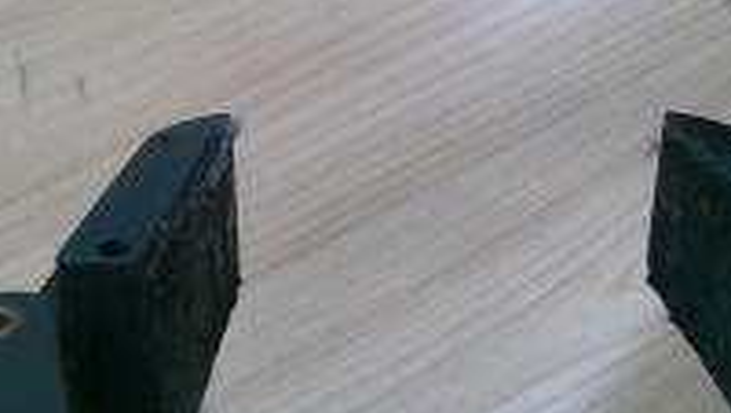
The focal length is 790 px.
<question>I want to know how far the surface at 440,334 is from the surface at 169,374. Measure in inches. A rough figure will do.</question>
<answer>5</answer>
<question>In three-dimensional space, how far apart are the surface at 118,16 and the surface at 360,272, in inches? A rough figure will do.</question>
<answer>6</answer>
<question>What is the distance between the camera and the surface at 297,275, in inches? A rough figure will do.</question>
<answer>9</answer>
